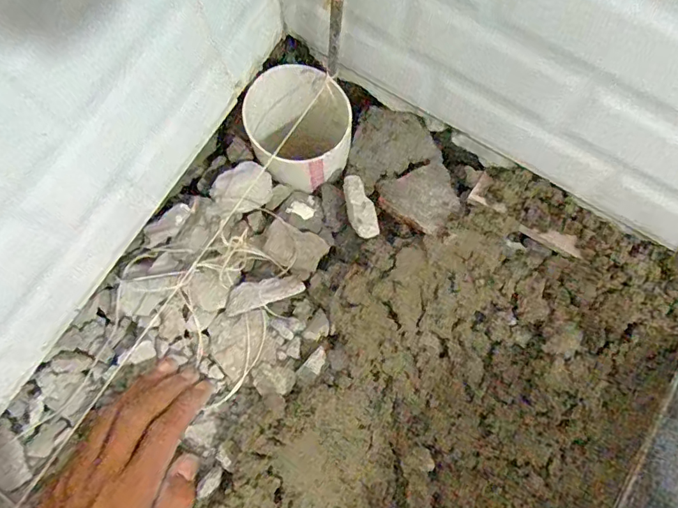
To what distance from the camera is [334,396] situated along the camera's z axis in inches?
14.66

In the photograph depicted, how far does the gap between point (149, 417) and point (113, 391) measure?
55 millimetres

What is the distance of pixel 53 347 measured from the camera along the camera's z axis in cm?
39.6

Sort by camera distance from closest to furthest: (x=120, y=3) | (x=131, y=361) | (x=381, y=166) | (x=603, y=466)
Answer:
(x=120, y=3), (x=603, y=466), (x=131, y=361), (x=381, y=166)

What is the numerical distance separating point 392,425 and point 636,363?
19.3cm

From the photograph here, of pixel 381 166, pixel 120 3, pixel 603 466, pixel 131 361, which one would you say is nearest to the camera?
pixel 120 3

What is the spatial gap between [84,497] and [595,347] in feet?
1.25

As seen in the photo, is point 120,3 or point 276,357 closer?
point 120,3

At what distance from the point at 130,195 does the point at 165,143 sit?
0.145 feet

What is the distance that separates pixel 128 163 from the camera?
333mm

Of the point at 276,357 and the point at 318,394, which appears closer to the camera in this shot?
the point at 318,394

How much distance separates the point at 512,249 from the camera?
408 millimetres

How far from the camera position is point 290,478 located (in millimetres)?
361

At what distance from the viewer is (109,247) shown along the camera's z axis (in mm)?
369

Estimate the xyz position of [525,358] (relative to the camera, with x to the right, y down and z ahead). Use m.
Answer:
(0.146, 0.082, 0.392)

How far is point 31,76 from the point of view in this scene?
23.9 centimetres

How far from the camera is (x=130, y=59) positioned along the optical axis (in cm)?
28.3

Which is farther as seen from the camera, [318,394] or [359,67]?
[359,67]

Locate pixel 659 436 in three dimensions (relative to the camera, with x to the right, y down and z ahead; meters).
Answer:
(0.218, 0.124, 0.339)

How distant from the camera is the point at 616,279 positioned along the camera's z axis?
389 millimetres

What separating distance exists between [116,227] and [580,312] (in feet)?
1.15

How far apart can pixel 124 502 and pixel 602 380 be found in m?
0.35

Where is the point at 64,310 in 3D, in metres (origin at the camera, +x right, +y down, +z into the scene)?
(-0.200, 0.041, 0.364)
